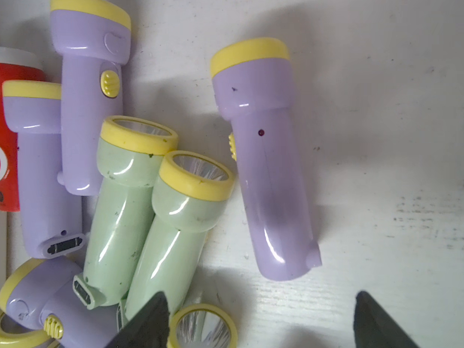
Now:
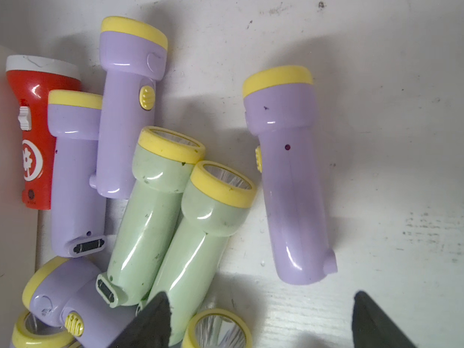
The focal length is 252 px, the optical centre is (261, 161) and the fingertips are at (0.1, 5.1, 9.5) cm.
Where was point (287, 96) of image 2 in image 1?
[259, 74]
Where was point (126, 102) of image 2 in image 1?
[86, 90]
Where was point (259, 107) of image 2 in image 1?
[227, 88]
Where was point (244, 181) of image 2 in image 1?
[221, 170]
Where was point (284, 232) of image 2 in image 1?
[264, 225]
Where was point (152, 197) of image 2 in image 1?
[121, 193]
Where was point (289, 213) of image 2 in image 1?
[267, 205]
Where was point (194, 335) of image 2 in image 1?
[175, 334]
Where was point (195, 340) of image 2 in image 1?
[176, 340]
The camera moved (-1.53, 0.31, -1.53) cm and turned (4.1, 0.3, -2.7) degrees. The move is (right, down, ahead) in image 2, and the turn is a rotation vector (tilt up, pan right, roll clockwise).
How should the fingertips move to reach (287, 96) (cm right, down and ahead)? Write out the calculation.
In image 1: (259, 74)
Lens distortion: small
Without the rotation = (259, 74) rotated by (-4.1, -0.3, 2.7) degrees = (261, 94)
Parallax in x = 261 - 287 = -26 px
Pixels from centre = 261 - 261 = 0 px
Depth = (focal length × move right - pixels from centre × move ahead) / parallax = (252 × (-1.53) - 0 × (-1.53)) / (-26) = (-385.56 - 0) / (-26) = -385.56 / (-26) = 14.8 cm
Right of the camera ≈ 1.5 cm
Down from the camera ≈ -3.5 cm
Offset = (right, down, depth) - fingertips = (1.5, -3.5, 14.8) - (0.1, 5.1, 9.5) = (1.4, -8.6, 5.3) cm
If I closed now, would that point be between the fingertips? no
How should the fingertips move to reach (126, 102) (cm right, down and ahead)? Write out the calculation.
In image 1: (86, 90)
Lens distortion: small
Without the rotation = (86, 90) rotated by (-4.1, -0.3, 2.7) degrees = (90, 101)
Parallax in x = 90 - 126 = -36 px
Pixels from centre = 90 - 261 = -171 px
Depth = (focal length × move right - pixels from centre × move ahead) / parallax = (252 × (-1.53) - (-171) × (-1.53)) / (-36) = (-385.56 - 261.63) / (-36) = -647.19 / (-36) = 18.0 cm
Right of the camera ≈ -9.6 cm
Down from the camera ≈ -3.9 cm
Offset = (right, down, depth) - fingertips = (-9.6, -3.9, 18.0) - (0.1, 5.1, 9.5) = (-9.7, -9.0, 8.5) cm
If I closed now, would that point be between the fingertips? no
